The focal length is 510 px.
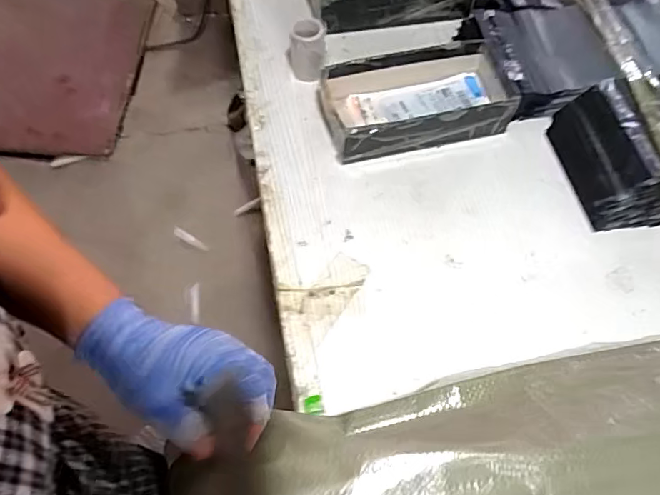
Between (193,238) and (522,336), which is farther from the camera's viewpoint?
(193,238)

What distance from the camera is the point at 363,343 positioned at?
0.503 meters

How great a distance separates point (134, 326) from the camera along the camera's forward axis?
1.211ft

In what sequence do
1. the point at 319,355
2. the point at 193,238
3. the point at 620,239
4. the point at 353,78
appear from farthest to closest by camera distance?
the point at 193,238 > the point at 353,78 > the point at 620,239 > the point at 319,355

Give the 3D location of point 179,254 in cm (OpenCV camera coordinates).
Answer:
(-42.4, 2.6, 148.0)

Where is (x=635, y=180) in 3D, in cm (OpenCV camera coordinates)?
(34.4, -7.5, 56.0)

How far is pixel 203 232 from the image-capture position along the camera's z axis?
4.920 feet

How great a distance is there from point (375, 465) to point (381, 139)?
1.181 feet

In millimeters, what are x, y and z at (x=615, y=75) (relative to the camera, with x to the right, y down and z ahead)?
(368, -220, 654)

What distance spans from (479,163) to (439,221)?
0.096m

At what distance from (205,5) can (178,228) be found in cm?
93.7

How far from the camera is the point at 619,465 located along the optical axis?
0.355 m

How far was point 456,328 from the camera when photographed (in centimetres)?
51.2

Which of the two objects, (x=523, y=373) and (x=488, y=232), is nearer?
(x=523, y=373)

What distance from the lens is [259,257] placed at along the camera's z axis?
149.9 centimetres

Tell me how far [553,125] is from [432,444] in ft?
1.462

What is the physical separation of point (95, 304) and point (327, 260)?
23.1 centimetres

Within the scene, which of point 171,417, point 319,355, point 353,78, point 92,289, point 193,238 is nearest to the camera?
point 171,417

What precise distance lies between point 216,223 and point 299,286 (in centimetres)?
103.6

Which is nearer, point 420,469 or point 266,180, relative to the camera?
point 420,469

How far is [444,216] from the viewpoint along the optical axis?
0.573 m

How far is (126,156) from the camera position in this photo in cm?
164.9

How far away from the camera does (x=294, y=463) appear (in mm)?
359
